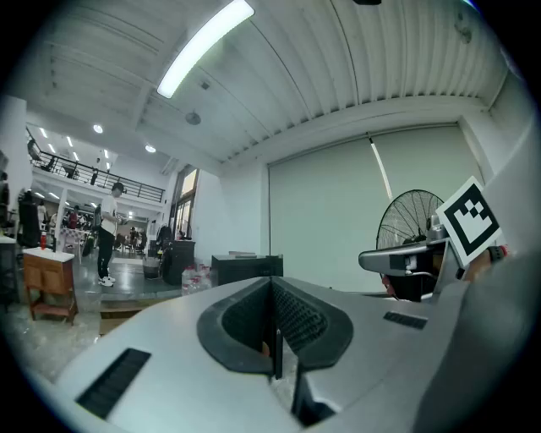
### Of the point at (336, 148) and the point at (240, 167), which one is farther from the camera?
the point at (240, 167)

### depth from camera for the point at (200, 274)
Give it in cm. Roughly is fine. Write numbers in words.
one hundred ninety-one centimetres

### What is the direct line distance between the point at (299, 222) and the point at (248, 178) (cm)? Roughly is fine. Write numbers in words.
one hundred thirty centimetres

### Depth of the point at (204, 233) from the viewer (cm)? Roughly is fine. Write numbers in words.
two hundred ninety centimetres

### How far away from the viewer does the point at (248, 178) sit (cm)? Roughly is fine. Write numbers in words.
two hundred forty-three centimetres

### Give me the range from the camera to the point at (299, 222). Give it in cm. Roughly is fine. Write numbers in words.
one hundred ninety-six centimetres

### The point at (266, 237) — depth (cm)? Roughly is fine. Write numbers in words.
two hundred eleven centimetres

### Compute the norm of the vector from the point at (240, 167) to the point at (200, 274). Give it in cm. Roughly is fine. Write numbers in words.
two hundred twenty-six centimetres

